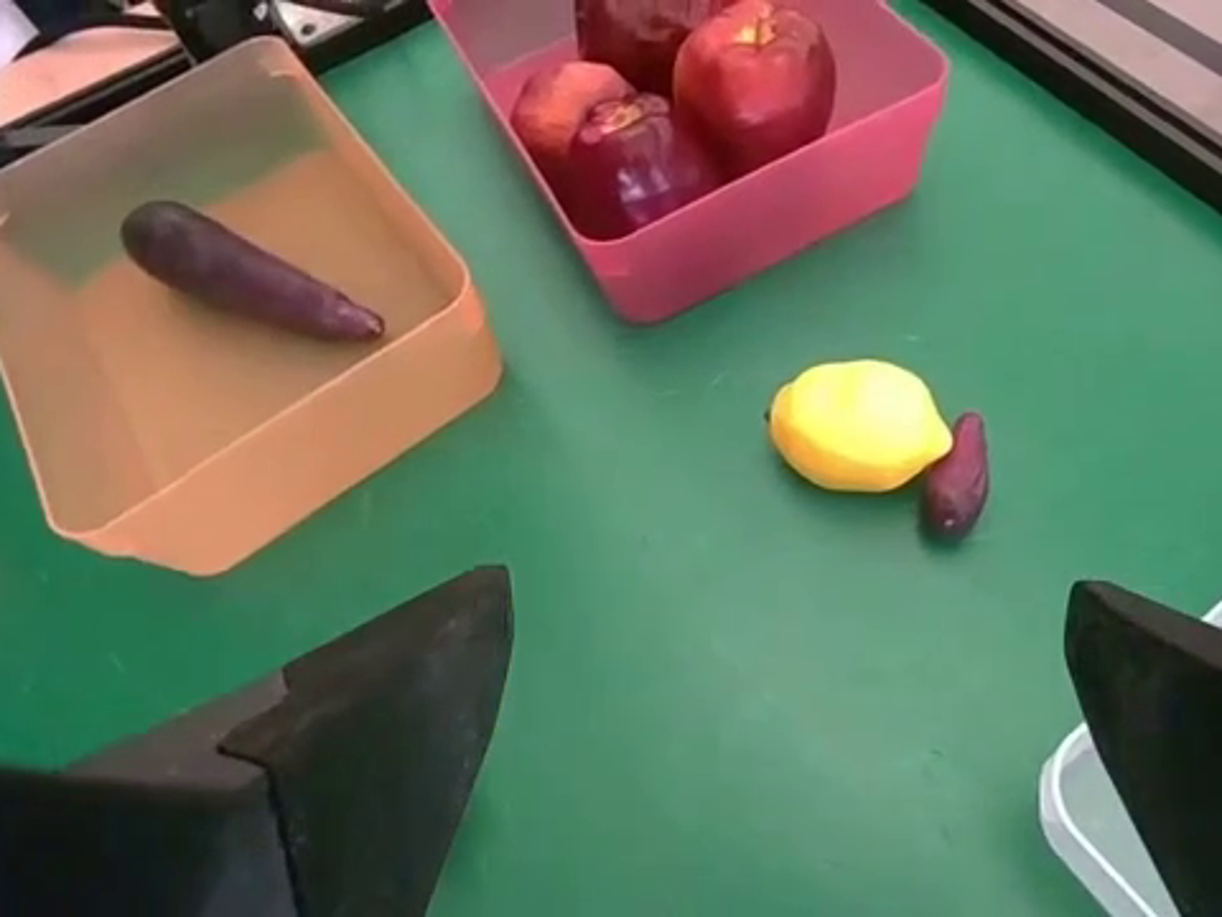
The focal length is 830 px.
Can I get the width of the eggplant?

about 1.0 inches

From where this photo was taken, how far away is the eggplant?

about 12.5 inches

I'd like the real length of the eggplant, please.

about 1.9 inches

